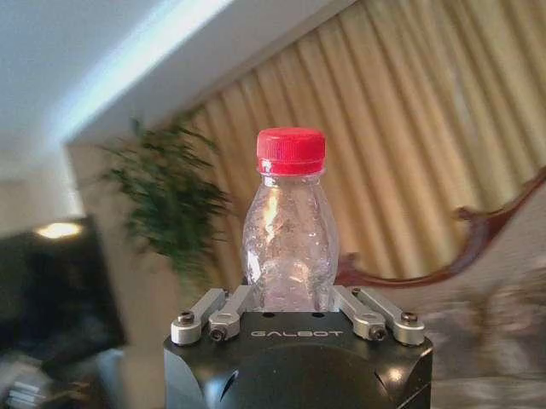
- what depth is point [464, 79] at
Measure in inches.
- 71.6 in.
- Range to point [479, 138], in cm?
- 180.2 cm.
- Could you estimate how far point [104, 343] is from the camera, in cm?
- 219.1 cm.
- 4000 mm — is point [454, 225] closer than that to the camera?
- Yes.
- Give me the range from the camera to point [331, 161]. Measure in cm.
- 218.6 cm.
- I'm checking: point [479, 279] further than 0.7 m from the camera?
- Yes.
